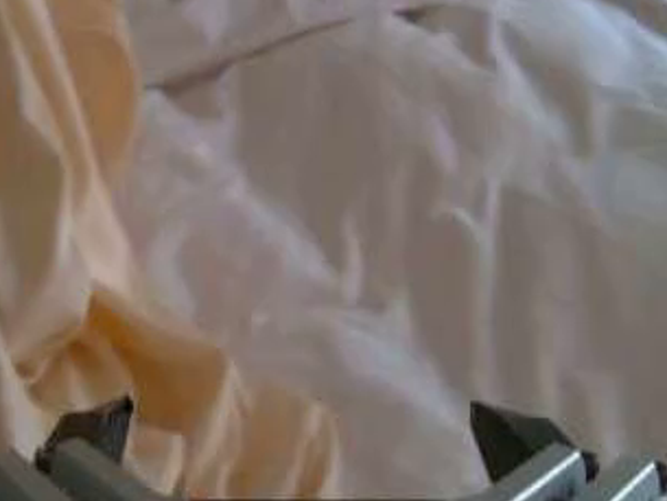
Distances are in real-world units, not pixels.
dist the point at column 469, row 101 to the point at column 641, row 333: 246 millimetres
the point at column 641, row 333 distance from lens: 500 millimetres
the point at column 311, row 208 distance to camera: 566 millimetres
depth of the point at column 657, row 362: 481 millimetres
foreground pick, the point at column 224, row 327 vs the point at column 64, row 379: the point at column 64, row 379
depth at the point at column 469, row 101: 681 millimetres
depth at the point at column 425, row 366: 468 millimetres
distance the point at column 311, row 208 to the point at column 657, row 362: 251 millimetres
